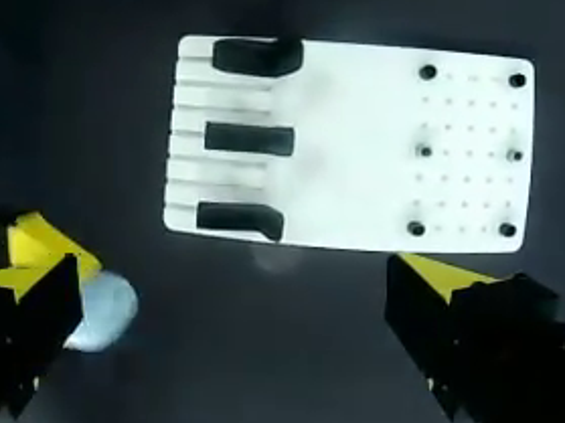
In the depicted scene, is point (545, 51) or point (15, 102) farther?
point (15, 102)

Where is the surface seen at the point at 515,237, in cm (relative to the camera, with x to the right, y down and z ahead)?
(19.2, 3.1, 32.0)

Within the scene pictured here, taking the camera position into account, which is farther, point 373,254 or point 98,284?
point 373,254

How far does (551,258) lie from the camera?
32.8cm

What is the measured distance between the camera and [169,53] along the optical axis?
0.324 m

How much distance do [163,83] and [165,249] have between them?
138 mm

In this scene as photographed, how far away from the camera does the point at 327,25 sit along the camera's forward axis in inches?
12.26

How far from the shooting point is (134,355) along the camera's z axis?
37.0 cm

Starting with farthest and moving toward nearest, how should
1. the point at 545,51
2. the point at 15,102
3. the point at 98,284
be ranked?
1. the point at 15,102
2. the point at 545,51
3. the point at 98,284

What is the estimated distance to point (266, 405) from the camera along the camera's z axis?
1.207 feet

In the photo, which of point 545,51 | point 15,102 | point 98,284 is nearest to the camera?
point 98,284

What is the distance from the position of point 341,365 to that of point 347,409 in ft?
0.167

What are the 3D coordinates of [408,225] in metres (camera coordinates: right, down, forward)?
(0.097, 0.014, 0.324)

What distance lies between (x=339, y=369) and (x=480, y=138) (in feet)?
0.733

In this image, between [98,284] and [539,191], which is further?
[539,191]

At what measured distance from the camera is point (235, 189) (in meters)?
0.331

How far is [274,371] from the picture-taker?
0.361 metres

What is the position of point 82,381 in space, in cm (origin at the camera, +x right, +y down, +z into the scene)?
(-19.4, 18.5, 38.1)

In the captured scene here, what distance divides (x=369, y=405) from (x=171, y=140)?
0.960 ft

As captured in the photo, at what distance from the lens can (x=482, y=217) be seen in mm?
320

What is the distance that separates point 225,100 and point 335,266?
0.157m

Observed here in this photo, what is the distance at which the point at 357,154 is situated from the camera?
319 millimetres

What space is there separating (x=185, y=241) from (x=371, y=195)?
0.503ft
